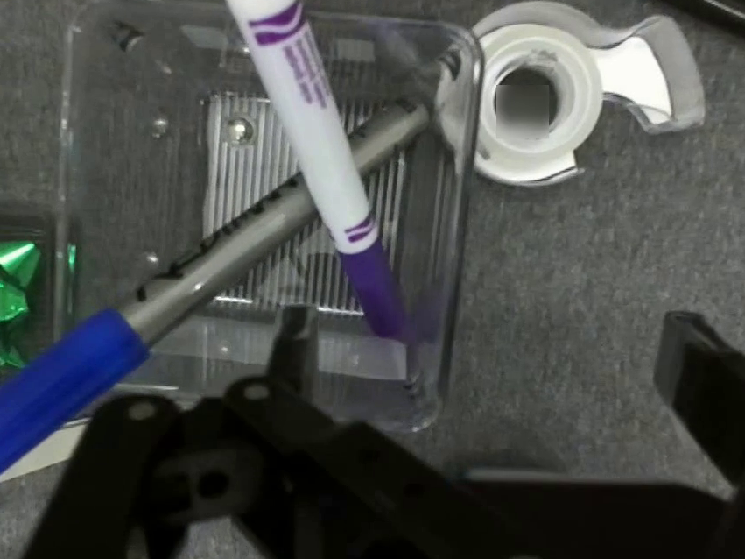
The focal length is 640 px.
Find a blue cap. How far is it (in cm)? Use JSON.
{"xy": [7, 423], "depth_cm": 14.5}
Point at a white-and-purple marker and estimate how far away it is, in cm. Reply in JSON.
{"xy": [310, 131], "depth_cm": 16.3}
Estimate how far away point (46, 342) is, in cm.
24.1
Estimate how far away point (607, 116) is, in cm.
22.6
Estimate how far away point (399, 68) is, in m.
0.23
